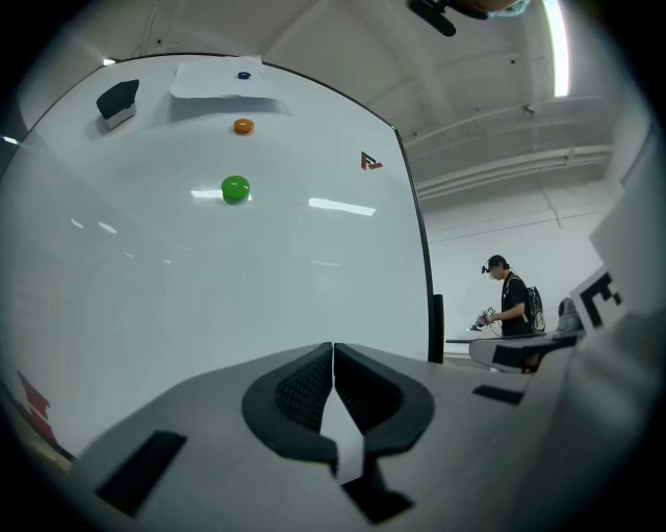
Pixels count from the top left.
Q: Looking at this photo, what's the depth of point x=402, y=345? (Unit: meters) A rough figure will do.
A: It's 0.21 meters away.
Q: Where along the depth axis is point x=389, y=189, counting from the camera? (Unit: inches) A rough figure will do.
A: Estimated at 11 inches.
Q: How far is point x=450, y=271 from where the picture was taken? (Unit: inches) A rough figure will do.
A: It's about 76 inches away.
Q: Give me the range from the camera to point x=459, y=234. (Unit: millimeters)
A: Depth: 1949 millimeters.
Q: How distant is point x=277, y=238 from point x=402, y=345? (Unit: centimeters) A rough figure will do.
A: Around 23 centimeters.
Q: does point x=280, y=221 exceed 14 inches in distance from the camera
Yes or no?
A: No.
